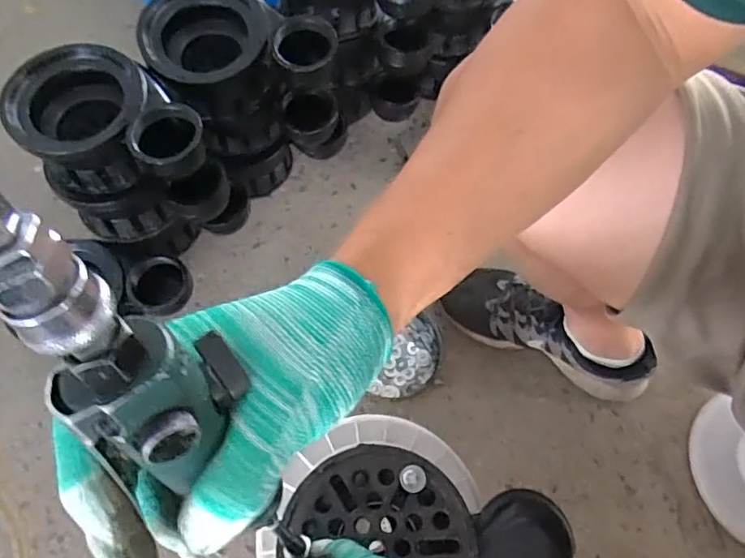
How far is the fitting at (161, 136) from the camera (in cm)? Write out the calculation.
Opposite edges: (126, 143), (204, 143)
True span ≈ 7.9 cm
Span in pixels = 204 − 126 = 78 px
Focal length ≈ 550 px
Distance from the camera = focal length × true span / span in pixels = 550 × 7.9 / 78 = 55.7 cm
